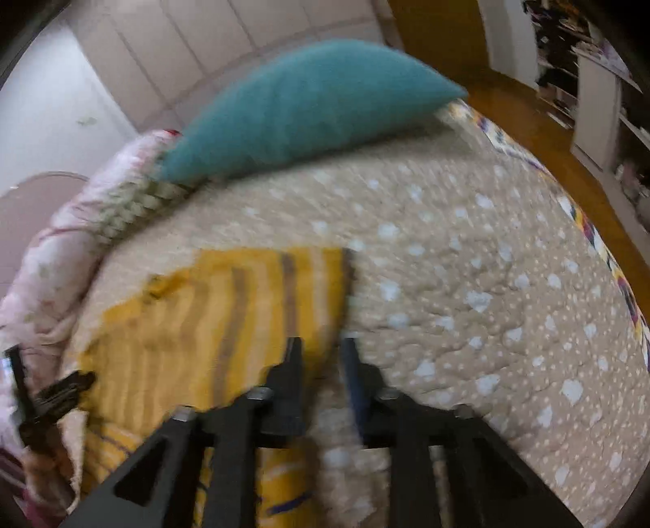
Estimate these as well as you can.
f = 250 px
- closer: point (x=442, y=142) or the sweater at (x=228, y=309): sweater at (x=228, y=309)
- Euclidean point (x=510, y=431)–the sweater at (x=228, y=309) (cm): 20.7
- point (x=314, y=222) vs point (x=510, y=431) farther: point (x=314, y=222)
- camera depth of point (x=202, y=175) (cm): 31.9
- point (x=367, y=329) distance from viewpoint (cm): 16.4
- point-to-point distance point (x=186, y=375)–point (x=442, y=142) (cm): 35.2
